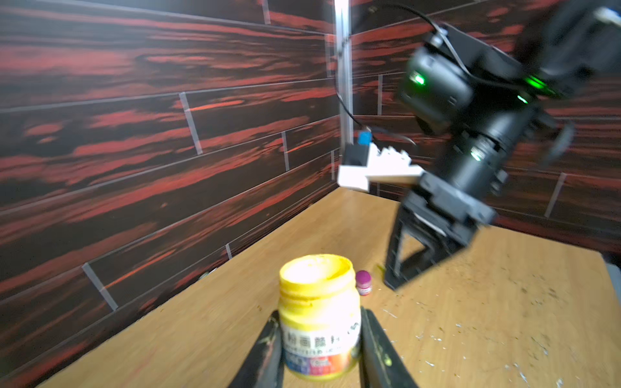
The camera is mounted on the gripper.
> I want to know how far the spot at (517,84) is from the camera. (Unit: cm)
17.6 cm
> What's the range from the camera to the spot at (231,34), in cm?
43.9 cm
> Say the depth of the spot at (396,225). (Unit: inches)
8.2 in
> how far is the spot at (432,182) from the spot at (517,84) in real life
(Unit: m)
0.099 m
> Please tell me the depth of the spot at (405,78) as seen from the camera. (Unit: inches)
7.9 in
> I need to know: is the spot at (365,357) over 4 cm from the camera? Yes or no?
yes
